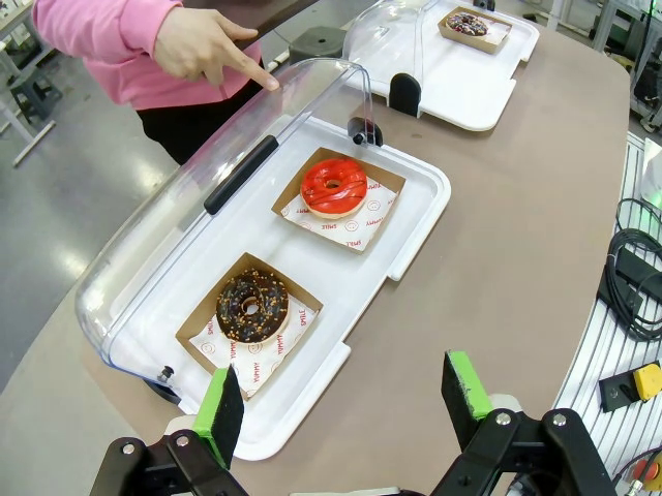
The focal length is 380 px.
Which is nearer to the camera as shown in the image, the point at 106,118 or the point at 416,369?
the point at 416,369

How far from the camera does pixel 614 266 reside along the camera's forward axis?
1.869 feet

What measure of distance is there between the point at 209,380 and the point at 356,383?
0.178 m

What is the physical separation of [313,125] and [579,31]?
296.5 cm

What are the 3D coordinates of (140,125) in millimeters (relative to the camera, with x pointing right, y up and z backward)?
(-1222, 819, -2095)

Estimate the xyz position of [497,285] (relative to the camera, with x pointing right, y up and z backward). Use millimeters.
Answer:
(217, -43, -453)

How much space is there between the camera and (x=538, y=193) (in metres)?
0.508

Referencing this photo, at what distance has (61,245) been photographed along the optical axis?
173.0 cm

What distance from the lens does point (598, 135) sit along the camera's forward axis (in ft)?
1.811

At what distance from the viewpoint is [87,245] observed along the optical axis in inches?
67.13

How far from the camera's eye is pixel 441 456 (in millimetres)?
369

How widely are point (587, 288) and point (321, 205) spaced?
1.284 feet

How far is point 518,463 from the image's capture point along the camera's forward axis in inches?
3.48

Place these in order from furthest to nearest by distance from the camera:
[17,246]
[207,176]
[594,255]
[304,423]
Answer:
[17,246]
[594,255]
[304,423]
[207,176]

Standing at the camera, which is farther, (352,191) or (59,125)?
(59,125)

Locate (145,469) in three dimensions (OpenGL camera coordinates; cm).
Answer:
(-5.1, -6.0, -8.2)

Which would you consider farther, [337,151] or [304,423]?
[337,151]

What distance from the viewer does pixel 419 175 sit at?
0.520 metres

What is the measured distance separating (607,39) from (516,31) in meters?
1.835

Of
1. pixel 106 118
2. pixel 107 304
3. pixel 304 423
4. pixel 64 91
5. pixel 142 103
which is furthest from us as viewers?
pixel 64 91

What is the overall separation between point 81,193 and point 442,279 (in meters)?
2.213

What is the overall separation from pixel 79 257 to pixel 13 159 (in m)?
1.590

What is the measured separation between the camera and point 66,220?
1808mm
